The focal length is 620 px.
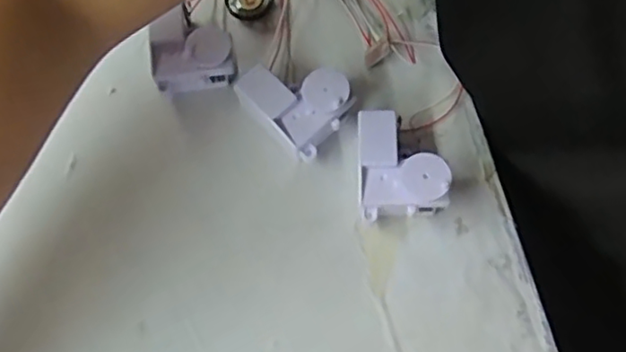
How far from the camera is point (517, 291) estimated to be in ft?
0.925

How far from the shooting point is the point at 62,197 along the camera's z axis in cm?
30.9

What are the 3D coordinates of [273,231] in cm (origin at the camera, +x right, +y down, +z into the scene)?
(-1.9, 2.7, 30.1)

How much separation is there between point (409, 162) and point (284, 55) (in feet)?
0.307

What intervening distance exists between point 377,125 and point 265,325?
0.345ft

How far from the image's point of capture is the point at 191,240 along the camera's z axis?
30.3 cm

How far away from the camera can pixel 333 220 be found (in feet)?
0.981

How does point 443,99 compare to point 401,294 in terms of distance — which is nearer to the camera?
point 401,294

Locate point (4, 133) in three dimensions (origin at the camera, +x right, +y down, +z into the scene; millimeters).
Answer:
(-113, -16, 229)

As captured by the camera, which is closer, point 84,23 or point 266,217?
point 84,23

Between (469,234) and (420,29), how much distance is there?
0.379 feet

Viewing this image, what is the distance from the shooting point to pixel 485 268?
0.942 feet

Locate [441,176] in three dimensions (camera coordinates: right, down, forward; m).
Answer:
(0.057, 0.000, 0.276)

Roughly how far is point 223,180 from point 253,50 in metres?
0.078

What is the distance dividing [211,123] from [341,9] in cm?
9.5

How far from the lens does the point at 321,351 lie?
0.277 meters

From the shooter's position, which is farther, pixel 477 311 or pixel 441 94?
pixel 441 94

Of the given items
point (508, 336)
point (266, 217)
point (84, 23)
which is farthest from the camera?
point (266, 217)

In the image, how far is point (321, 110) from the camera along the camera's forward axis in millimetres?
294

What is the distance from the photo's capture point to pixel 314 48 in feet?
1.096

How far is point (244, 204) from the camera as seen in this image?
308 mm

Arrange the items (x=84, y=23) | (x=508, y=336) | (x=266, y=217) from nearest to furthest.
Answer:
(x=84, y=23), (x=508, y=336), (x=266, y=217)

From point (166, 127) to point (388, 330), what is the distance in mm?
148
